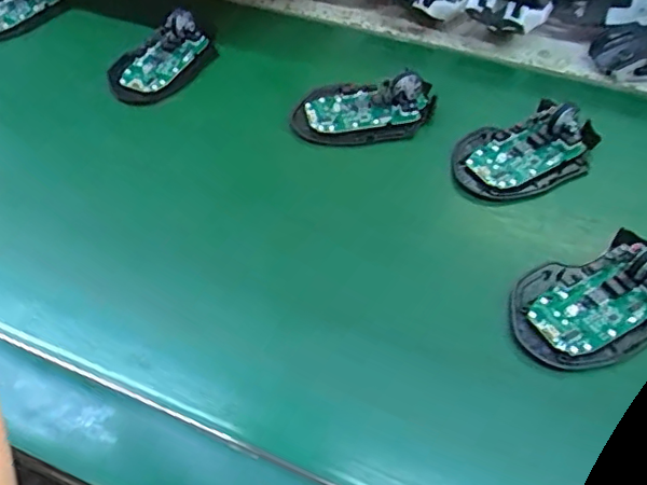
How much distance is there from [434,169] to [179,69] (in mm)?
251

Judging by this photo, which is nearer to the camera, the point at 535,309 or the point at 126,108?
the point at 535,309

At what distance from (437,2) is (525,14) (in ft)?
0.257

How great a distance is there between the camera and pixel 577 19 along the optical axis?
1.813 ft

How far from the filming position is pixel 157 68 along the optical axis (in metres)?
0.554

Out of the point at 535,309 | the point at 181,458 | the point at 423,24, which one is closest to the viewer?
the point at 181,458

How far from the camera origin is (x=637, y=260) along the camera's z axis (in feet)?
1.260

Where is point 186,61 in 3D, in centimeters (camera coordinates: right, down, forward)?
(-12.4, -16.3, 56.0)

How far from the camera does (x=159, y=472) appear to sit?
33.0cm

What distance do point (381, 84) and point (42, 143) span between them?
284mm

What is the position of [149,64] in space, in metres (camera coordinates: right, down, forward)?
(-0.155, -0.159, 0.552)

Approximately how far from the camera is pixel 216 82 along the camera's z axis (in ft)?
1.813

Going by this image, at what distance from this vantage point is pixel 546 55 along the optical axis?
550 millimetres

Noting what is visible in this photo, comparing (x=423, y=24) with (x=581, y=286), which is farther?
(x=423, y=24)

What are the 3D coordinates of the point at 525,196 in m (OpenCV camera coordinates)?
(0.146, -0.033, 0.447)

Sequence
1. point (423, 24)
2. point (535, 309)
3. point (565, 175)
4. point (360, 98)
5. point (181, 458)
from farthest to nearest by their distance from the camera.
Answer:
1. point (423, 24)
2. point (360, 98)
3. point (565, 175)
4. point (535, 309)
5. point (181, 458)

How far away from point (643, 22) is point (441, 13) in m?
0.172

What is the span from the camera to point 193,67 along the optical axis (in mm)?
560

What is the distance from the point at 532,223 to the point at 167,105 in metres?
0.313

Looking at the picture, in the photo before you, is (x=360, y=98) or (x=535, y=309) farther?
(x=360, y=98)

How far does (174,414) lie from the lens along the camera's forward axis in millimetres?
361

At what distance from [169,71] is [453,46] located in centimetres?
26.0

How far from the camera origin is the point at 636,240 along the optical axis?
1.310ft
